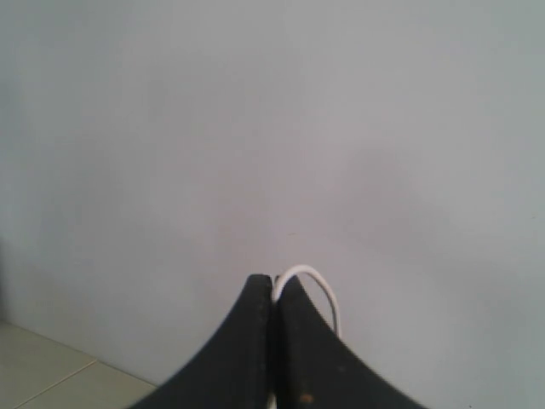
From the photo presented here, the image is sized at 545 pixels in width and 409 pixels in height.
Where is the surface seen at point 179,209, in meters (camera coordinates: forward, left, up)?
(0.705, 0.155, -0.035)

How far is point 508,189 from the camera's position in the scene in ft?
1.48

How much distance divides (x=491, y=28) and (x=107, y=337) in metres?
0.87

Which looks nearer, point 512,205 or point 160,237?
point 512,205

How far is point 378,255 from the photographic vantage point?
0.54 meters

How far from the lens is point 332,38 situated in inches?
20.21

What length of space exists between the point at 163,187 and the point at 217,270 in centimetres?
16.7

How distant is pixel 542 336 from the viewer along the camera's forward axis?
45.9 cm

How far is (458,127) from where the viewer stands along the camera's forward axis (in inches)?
18.30

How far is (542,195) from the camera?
0.44 metres

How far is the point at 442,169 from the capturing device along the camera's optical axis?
0.48m

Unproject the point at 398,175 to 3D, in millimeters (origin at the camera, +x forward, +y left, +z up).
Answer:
(507, -154, 15)

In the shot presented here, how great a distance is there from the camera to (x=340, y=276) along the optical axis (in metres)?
0.58

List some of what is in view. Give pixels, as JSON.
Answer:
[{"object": "cable", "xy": [317, 274]}]

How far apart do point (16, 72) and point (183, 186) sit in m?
0.46

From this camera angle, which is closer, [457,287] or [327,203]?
[457,287]

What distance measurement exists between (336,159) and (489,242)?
198 mm

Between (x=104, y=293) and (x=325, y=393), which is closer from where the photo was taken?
(x=325, y=393)
